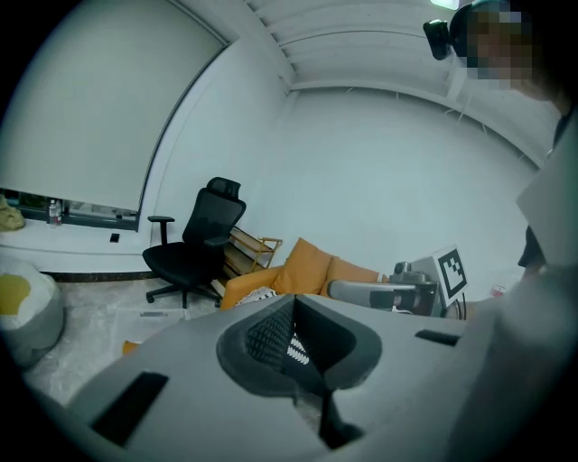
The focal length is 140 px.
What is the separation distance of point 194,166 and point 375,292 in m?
1.422

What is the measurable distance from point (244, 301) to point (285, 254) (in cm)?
62.7

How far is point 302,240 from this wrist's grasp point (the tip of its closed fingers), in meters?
1.098

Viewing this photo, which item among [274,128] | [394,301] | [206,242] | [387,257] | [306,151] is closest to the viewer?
[394,301]

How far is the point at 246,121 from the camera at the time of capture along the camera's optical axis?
1199 millimetres

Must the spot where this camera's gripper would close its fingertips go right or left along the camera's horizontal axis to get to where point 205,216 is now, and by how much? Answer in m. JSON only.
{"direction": "left", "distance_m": 0.775}

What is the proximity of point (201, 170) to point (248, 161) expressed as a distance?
553mm

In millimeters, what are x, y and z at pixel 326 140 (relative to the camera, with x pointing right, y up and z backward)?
(363, 911, -1248)

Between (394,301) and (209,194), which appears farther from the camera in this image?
(209,194)

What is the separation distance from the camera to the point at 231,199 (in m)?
1.155

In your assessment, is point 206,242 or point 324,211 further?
point 324,211

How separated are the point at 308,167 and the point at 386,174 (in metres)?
0.738

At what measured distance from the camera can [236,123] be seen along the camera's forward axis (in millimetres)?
1125

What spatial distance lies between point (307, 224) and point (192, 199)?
109.8cm

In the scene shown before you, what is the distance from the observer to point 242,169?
1417mm

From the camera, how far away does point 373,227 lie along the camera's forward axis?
101.1 centimetres

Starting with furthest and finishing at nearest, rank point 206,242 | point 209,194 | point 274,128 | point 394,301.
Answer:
point 274,128, point 209,194, point 206,242, point 394,301

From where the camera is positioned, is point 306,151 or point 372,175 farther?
point 306,151

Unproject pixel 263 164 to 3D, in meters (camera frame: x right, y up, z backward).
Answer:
(-0.343, 0.782, -1.572)

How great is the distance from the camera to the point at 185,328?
48 millimetres

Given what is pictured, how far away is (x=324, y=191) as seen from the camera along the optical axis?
1219 mm

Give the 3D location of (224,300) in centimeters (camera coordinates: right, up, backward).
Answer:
(-42.4, -45.7, -76.0)

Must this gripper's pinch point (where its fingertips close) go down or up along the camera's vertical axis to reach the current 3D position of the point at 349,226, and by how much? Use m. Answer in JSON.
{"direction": "up", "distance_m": 0.072}

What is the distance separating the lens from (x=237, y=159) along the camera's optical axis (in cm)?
131.6

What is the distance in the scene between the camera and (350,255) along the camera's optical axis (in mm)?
1069

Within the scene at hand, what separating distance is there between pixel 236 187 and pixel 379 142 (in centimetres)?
138.8

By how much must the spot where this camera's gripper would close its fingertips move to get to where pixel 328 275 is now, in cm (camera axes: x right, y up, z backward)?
(27.2, -30.7, -87.5)
